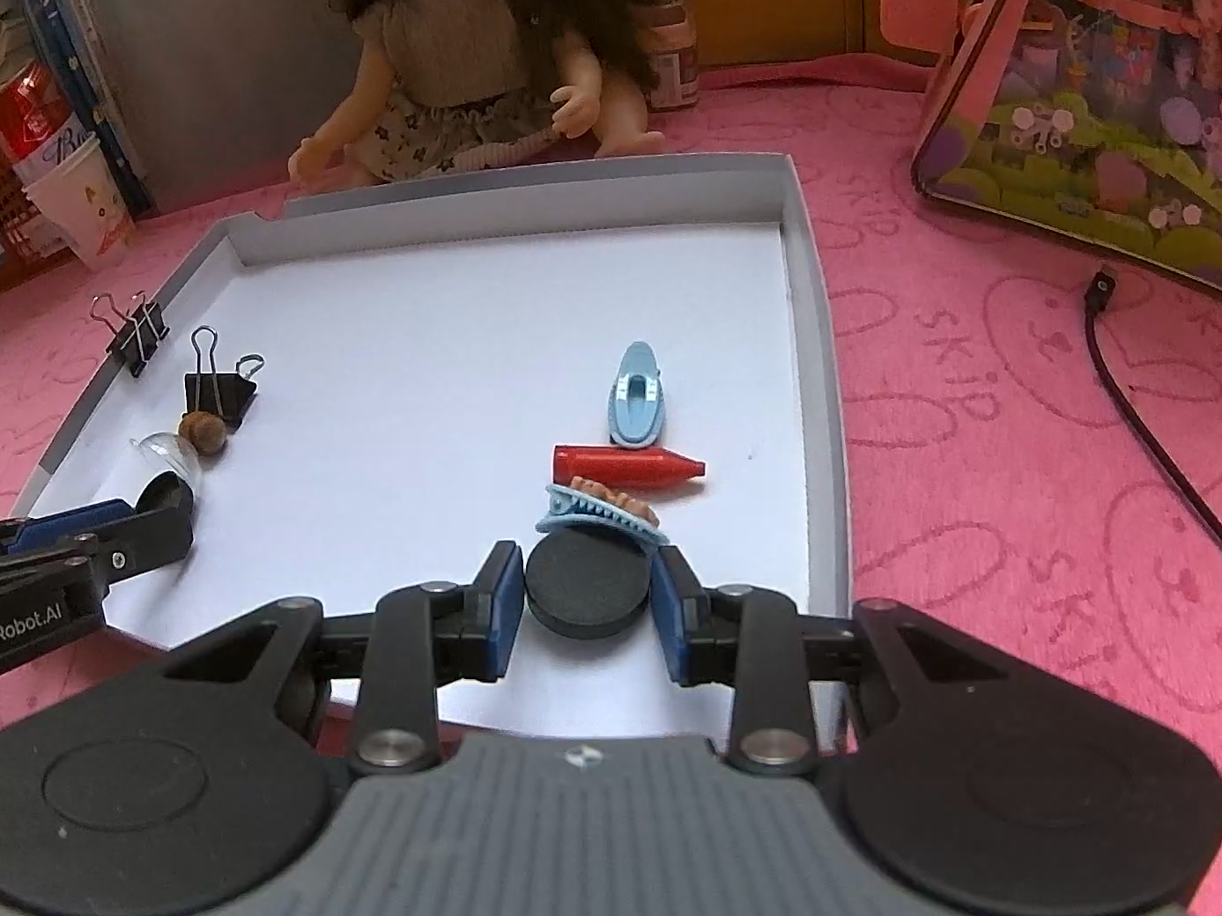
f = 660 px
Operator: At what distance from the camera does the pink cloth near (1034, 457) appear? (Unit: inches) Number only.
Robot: 6.8
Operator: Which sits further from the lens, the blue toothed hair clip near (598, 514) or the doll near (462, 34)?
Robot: doll
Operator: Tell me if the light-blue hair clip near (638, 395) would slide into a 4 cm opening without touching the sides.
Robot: Yes
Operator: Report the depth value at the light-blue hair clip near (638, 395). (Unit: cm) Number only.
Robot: 21.1
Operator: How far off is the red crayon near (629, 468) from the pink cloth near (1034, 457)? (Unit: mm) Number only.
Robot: 132
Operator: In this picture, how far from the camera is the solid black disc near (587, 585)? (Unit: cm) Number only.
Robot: 16.8
